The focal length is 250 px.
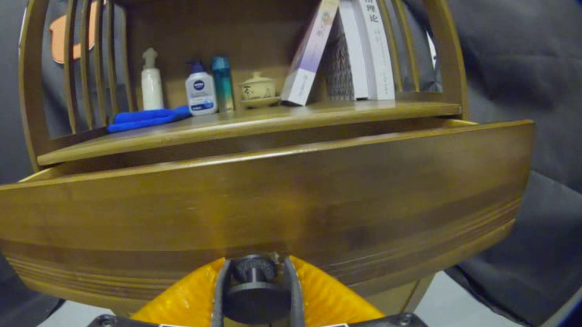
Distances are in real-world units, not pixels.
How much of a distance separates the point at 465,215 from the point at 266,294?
0.542ft

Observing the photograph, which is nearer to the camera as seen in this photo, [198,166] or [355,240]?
[198,166]

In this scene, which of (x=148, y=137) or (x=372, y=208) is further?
(x=148, y=137)

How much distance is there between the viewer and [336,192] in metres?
0.139

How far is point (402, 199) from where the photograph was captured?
0.148 m

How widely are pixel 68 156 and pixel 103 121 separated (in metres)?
0.209

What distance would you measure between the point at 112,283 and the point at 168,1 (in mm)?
682

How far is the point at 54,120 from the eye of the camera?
2.053ft

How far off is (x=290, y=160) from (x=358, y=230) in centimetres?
6.8

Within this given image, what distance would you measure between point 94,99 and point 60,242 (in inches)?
14.23

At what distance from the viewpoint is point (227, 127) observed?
22.6cm

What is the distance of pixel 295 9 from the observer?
1.689ft

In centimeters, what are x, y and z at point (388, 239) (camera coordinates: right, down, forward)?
(6.8, 5.9, 15.6)

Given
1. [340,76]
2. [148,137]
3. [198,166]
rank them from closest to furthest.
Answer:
1. [198,166]
2. [148,137]
3. [340,76]

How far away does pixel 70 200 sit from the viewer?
0.115 metres

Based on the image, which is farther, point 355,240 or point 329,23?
point 329,23

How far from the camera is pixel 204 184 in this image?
0.126m

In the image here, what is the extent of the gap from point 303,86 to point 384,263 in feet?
1.056

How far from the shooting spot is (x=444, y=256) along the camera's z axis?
17.2 cm

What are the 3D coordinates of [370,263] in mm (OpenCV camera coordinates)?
(58, 80, 160)

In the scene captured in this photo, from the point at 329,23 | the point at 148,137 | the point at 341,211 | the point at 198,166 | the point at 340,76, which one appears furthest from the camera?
the point at 340,76

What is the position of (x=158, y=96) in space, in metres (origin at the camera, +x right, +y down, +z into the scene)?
(-0.284, -0.168, 0.478)

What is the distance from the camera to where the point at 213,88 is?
1.632 ft
